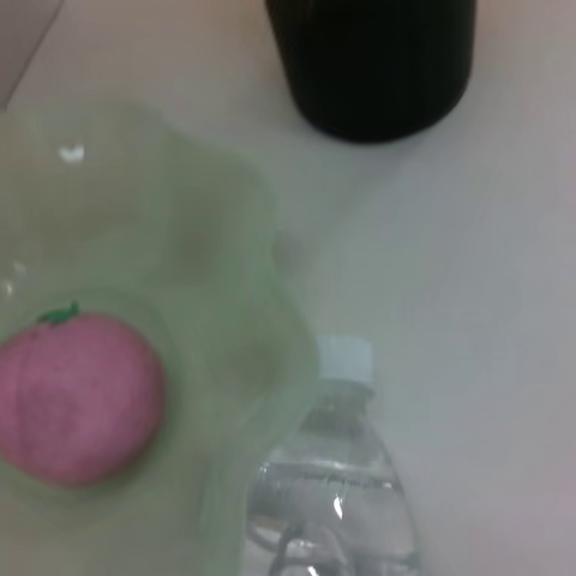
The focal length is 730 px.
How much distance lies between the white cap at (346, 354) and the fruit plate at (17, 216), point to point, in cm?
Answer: About 15.3cm, straight-line.
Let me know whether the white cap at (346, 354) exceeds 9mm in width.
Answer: Yes.
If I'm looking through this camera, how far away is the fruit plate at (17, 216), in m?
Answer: Roughly 0.318m.
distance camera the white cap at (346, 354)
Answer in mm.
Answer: Roughly 285mm from the viewpoint.
